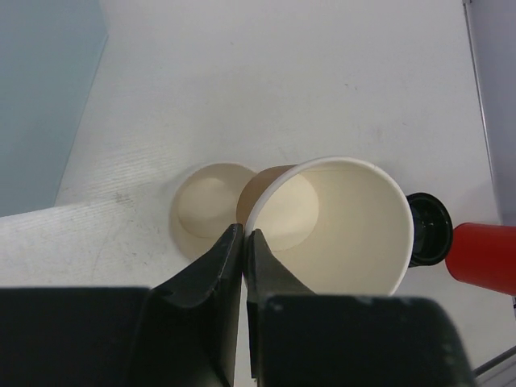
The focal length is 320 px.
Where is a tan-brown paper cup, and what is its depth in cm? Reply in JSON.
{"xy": [332, 215], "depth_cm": 21.0}
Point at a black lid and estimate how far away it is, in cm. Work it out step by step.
Position in the image: (432, 221)
Opposite edges: (429, 195), (431, 265)
Apparent span = √((431 - 429)² + (265 - 195)²) = 70 px
Physical span ≈ 8.9 cm
Distance from the camera = focal length · physical span / apparent span = 320 · 8.9 / 70 = 40.7 cm
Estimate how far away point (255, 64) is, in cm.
42.7
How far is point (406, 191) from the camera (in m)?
0.52
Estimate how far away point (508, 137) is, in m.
0.59
